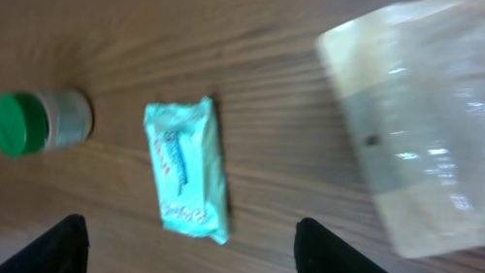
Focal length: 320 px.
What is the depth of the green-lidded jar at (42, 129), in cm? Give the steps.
Physical span: about 5.9 cm
Edge pixels: (41, 93), (43, 151)
Apparent span = sqrt((43 - 41)^2 + (151 - 93)^2) = 58 px
Distance = focal length * physical span / apparent span = 320 * 5.9 / 58 = 32.6 cm
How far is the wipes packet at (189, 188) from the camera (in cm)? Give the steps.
Physical span: about 12.3 cm
Edge pixels: (177, 104), (197, 236)
Apparent span = sqrt((197 - 177)^2 + (236 - 104)^2) = 134 px
Distance = focal length * physical span / apparent span = 320 * 12.3 / 134 = 29.4 cm
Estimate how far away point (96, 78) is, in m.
0.36
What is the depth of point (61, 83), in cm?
39.7
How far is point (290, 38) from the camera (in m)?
0.24
